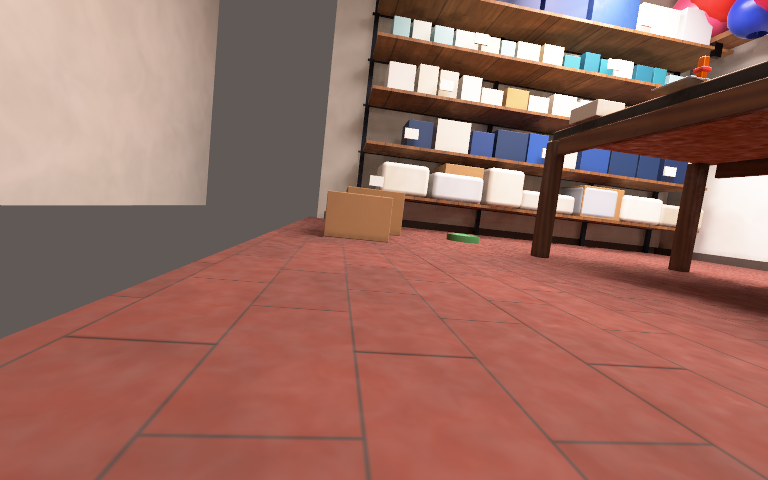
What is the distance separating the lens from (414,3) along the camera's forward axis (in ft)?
11.717

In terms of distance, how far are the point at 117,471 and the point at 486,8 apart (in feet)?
14.227

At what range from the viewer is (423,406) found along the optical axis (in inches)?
12.58

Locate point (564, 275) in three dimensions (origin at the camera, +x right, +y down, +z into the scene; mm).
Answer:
(720, 142, 1365)

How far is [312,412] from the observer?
11.47 inches

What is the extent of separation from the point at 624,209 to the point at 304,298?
4.302 metres

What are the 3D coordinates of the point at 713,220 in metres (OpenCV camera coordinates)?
(3.877, -0.229, 4.024)

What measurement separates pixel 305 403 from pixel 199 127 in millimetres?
4112

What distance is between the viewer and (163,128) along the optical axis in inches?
116.38

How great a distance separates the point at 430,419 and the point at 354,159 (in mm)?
3901

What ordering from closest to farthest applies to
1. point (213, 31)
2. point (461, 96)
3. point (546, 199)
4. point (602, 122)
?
1. point (602, 122)
2. point (546, 199)
3. point (461, 96)
4. point (213, 31)

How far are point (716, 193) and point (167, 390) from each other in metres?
5.578

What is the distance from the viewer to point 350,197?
6.089 feet

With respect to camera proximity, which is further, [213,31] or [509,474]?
[213,31]

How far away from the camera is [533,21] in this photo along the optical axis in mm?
3651

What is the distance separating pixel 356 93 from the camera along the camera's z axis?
3.950 m

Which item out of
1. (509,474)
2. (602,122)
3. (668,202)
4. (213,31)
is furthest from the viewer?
(668,202)

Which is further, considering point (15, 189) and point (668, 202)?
point (668, 202)

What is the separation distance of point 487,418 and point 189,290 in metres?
0.527

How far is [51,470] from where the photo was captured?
20.6 centimetres

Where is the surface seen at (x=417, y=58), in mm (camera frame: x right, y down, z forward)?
(364, -1972, 3716)

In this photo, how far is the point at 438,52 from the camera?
11.569 ft

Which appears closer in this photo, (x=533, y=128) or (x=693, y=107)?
(x=693, y=107)
